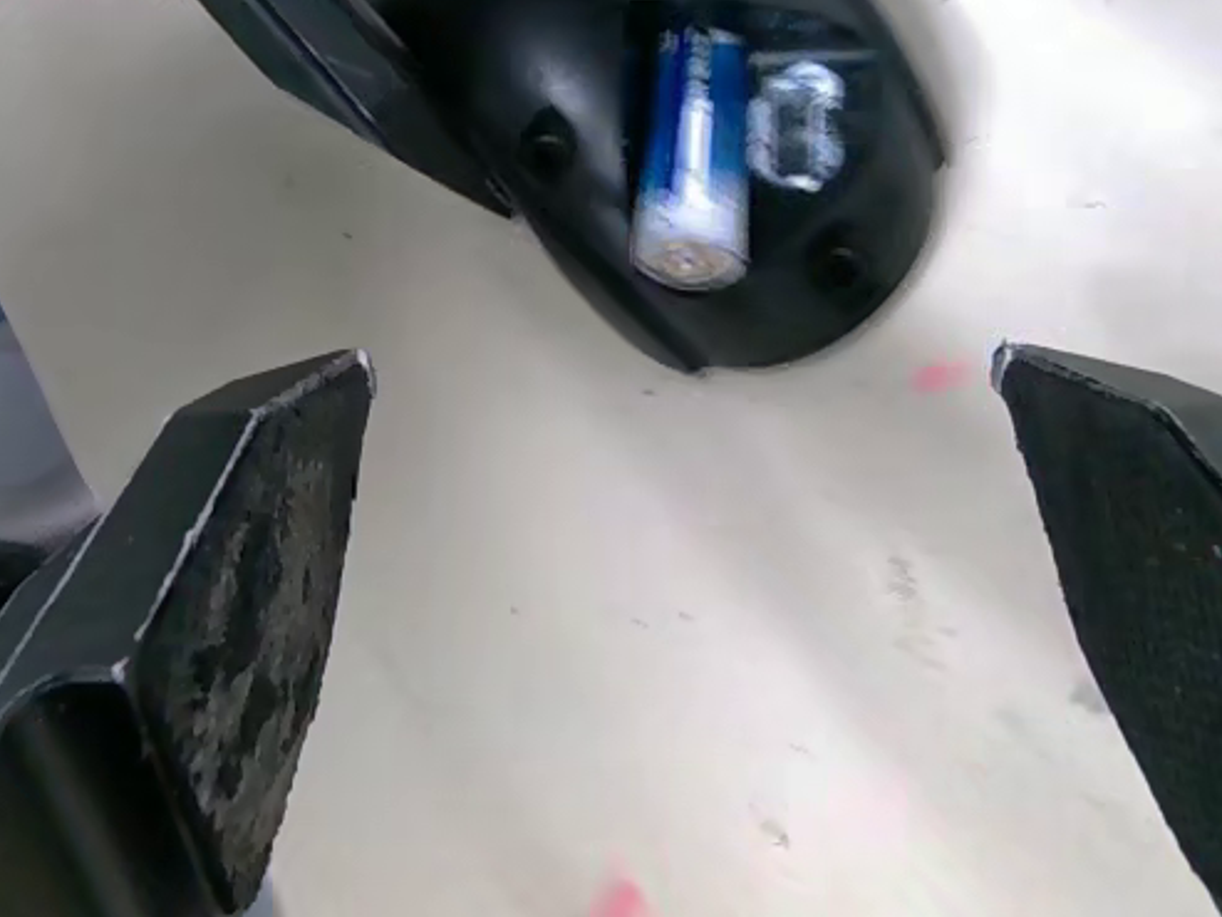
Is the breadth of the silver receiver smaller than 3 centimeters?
Yes.

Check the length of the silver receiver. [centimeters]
~1.8 centimeters.

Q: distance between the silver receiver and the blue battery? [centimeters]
~1.6 centimeters.

